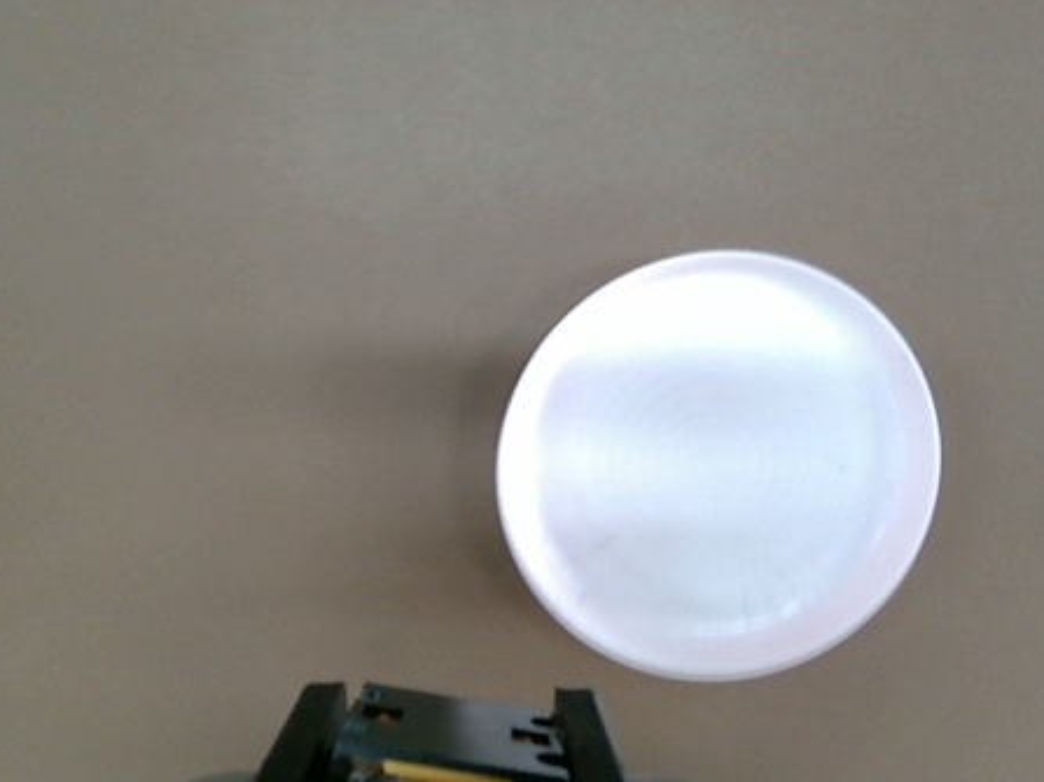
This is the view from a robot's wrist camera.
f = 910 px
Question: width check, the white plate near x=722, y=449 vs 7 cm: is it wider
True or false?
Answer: true

